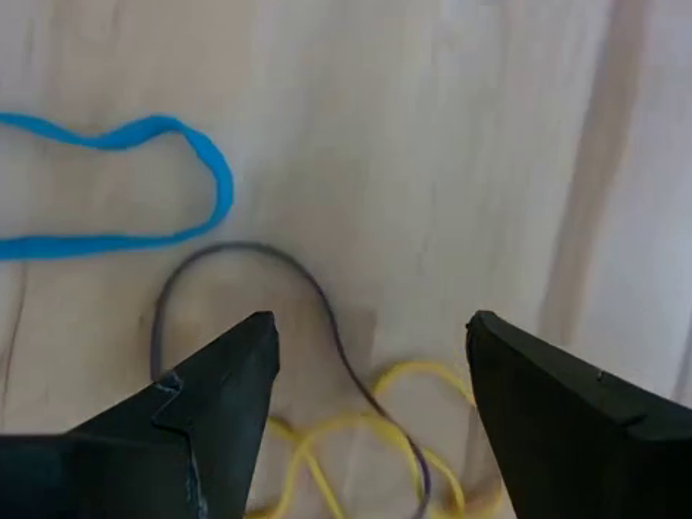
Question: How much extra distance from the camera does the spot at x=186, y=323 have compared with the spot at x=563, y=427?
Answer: Roughly 4.9 cm

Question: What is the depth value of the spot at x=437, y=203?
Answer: Roughly 12.4 cm

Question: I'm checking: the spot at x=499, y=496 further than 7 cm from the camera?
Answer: Yes

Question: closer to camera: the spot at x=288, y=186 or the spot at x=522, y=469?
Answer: The spot at x=522, y=469

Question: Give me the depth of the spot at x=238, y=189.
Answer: Roughly 11.8 cm

